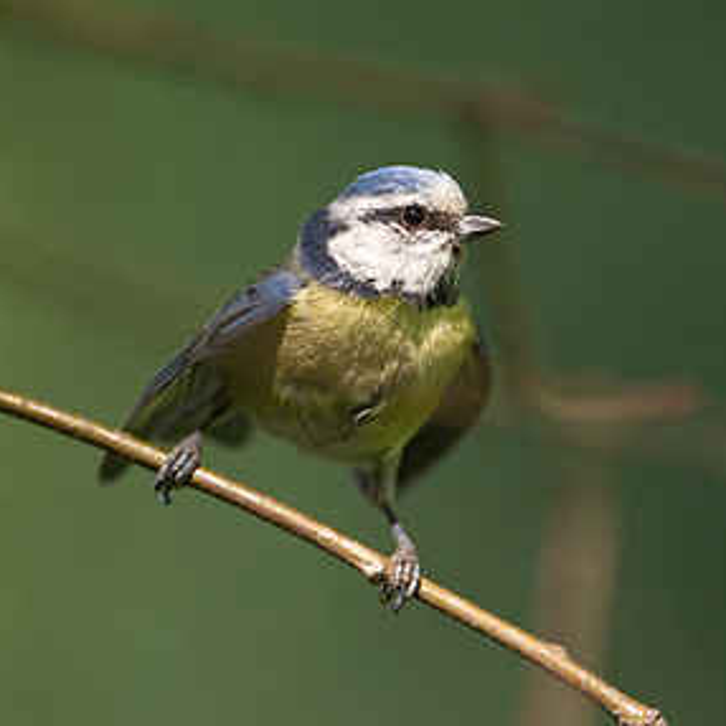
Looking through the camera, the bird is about 0.292 m away.
